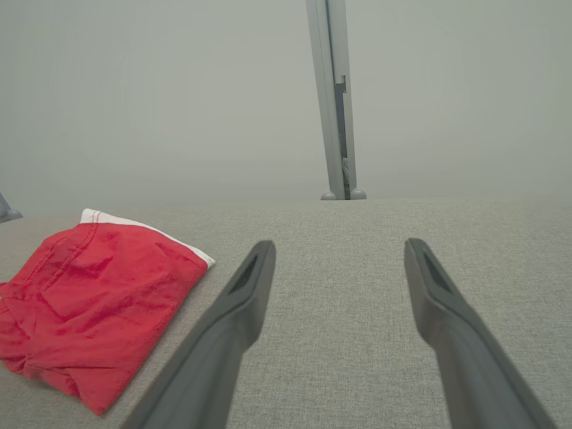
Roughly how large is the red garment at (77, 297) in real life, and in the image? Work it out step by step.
Physical size ≈ 15.6 cm
Endpoints: (23, 374), (132, 220)
Size in the image = √((132 - 23)² + (374 - 220)²) = 189 px
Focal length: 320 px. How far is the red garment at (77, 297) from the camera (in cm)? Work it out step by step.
Distance = focal length × physical size / size in the image = 320 × 15.6 / 189 = 26.4 cm
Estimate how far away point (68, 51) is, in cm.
68.6
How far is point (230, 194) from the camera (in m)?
0.838
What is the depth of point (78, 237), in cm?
31.2
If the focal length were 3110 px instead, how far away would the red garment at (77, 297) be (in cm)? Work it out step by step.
Distance = focal length × physical size / size in the image = 3110 × 15.6 / 189 = 256.7 cm
